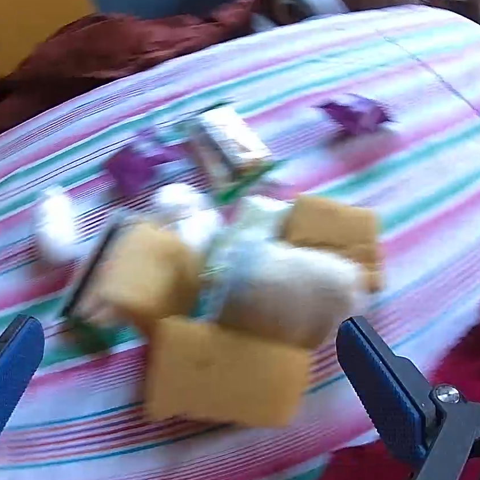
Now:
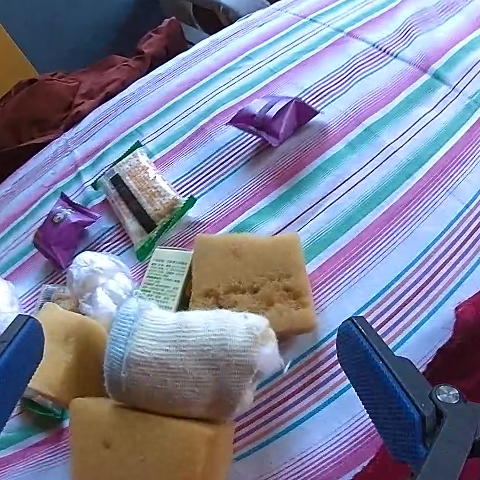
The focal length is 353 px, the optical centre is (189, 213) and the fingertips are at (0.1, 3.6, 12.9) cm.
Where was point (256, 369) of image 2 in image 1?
[348, 308]
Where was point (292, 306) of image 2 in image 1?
[365, 267]
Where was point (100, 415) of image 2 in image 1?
[196, 334]
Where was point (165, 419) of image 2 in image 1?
[263, 342]
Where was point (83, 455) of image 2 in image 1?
[170, 374]
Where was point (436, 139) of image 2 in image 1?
out of view
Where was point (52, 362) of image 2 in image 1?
[149, 277]
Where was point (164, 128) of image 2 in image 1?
[248, 94]
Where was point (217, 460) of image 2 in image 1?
[296, 389]
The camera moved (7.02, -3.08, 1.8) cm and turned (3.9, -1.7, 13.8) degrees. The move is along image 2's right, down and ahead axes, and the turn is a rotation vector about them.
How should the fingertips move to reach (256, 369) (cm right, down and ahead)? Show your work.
Same point in image 1: (348, 308)
Lens distortion: too large to triangulate
Depth ~ 14.1 cm
Right of the camera ~ 2.9 cm
Down from the camera ~ 6.8 cm
From the fingertips = (right, down, depth) - fingertips = (2.9, 6.8, 14.1) - (0.1, 3.6, 12.9) = (2.8, 3.2, 1.2) cm
Between the fingers? no
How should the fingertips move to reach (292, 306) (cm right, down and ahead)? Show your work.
Same point in image 1: (365, 267)
Lens distortion: too large to triangulate
Depth ~ 17.7 cm
Right of the camera ~ 5.5 cm
Down from the camera ~ 4.9 cm
From the fingertips = (right, down, depth) - fingertips = (5.5, 4.9, 17.7) - (0.1, 3.6, 12.9) = (5.4, 1.3, 4.8) cm
Between the fingers? no
